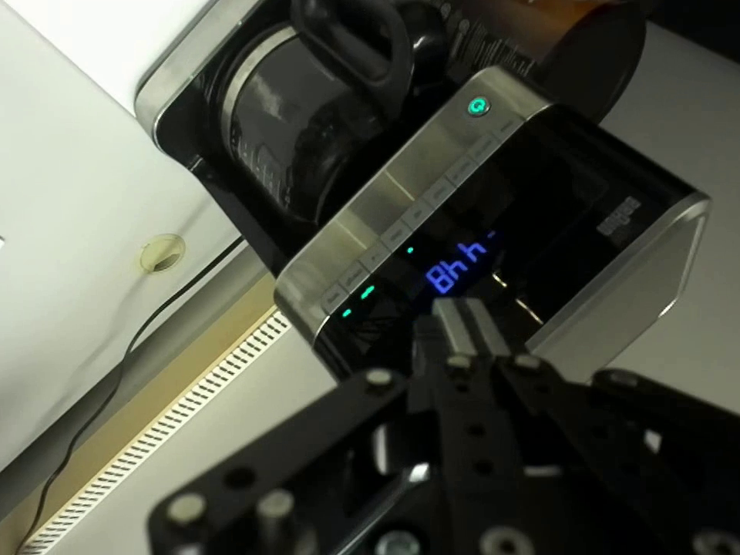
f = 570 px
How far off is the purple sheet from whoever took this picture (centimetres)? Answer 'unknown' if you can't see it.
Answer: unknown
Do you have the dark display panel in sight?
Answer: Yes.
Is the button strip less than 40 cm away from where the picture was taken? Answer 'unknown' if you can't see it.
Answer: Yes.
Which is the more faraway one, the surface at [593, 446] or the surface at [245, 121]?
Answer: The surface at [245, 121].
